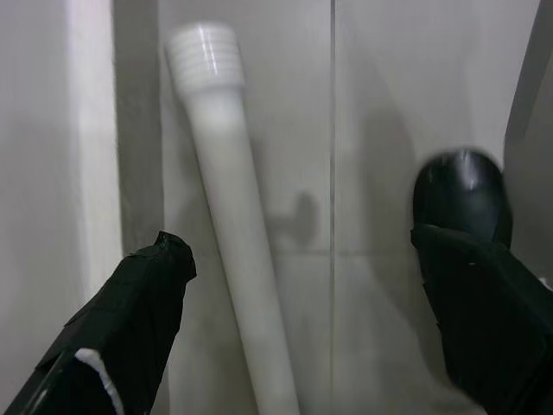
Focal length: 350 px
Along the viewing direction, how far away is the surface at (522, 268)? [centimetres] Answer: approx. 7.1 cm
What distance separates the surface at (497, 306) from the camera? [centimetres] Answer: approx. 6.7 cm
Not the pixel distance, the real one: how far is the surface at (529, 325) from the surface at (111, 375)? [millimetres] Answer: approx. 73 mm
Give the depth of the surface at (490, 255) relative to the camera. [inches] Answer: approx. 2.9 in
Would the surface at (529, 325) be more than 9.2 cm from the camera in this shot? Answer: no
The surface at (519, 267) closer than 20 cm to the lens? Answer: yes
